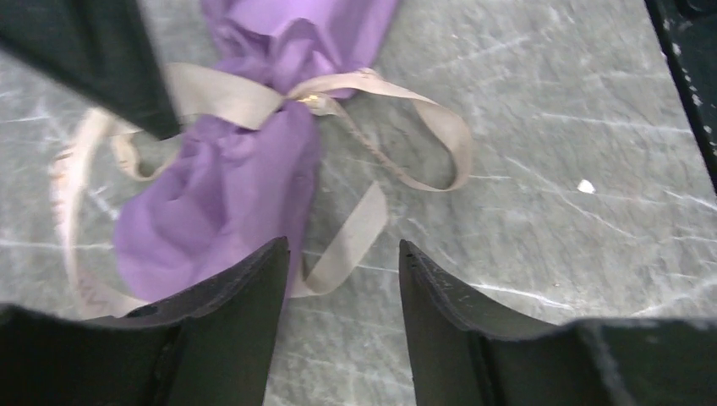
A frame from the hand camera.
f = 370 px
Prompt: Which side of the cream ribbon at x=210, y=92 would you tap to send it away from the middle of the picture, right or left?
Response: right

Prompt: With the least rotation, the arm should get the cream ribbon at x=210, y=92 off the edge of the image. Should the camera yaw right or left?
Response: right

